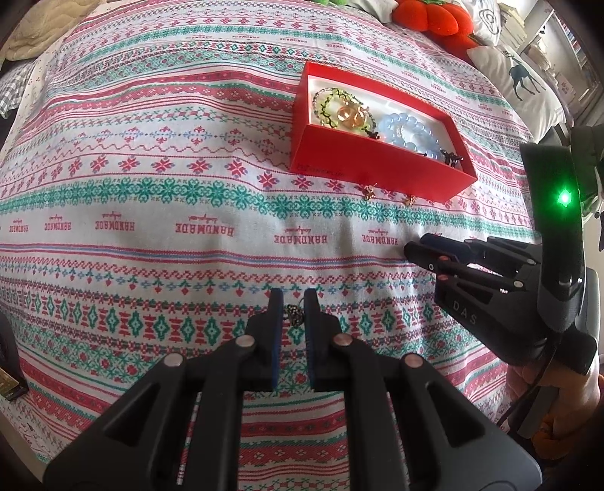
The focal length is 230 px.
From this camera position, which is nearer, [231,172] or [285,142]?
[231,172]

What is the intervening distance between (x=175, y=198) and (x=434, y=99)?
425 millimetres

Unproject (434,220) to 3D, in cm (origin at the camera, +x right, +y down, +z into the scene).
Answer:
(14.4, -1.8, 20.3)

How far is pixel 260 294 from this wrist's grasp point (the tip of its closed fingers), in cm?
2.4

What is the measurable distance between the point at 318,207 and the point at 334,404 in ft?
0.475

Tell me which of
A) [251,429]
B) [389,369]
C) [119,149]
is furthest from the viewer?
[119,149]

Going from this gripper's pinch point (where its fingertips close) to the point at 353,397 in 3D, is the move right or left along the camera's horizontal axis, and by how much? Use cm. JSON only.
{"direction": "right", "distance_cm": 1.6}

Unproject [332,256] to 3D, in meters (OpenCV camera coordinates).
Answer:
(0.029, 0.013, 0.169)

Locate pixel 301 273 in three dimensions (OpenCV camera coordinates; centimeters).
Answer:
(0.6, 2.4, 15.8)

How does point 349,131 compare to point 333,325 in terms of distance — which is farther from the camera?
point 349,131

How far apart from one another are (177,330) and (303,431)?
105 millimetres

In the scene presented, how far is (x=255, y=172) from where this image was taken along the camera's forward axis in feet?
0.572

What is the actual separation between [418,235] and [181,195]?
200 millimetres

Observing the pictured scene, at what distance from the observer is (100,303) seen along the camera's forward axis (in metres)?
0.113

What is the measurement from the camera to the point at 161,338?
0.120 m

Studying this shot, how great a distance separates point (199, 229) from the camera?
0.143 meters

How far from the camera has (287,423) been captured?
11.3 centimetres

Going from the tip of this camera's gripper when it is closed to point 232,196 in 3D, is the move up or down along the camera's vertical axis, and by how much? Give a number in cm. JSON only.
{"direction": "up", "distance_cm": 6.3}

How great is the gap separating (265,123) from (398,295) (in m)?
0.190

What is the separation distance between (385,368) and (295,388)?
87 millimetres

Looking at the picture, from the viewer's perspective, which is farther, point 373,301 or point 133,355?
point 373,301

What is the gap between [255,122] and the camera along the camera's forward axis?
19.4 cm

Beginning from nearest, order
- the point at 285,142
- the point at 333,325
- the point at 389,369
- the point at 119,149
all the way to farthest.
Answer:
1. the point at 389,369
2. the point at 333,325
3. the point at 119,149
4. the point at 285,142

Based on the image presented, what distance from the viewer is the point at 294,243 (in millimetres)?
166

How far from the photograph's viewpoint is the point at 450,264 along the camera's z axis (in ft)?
0.434

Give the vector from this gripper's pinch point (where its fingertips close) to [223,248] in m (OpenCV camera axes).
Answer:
(-0.044, -0.028, 0.015)

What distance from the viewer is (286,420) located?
0.113 meters
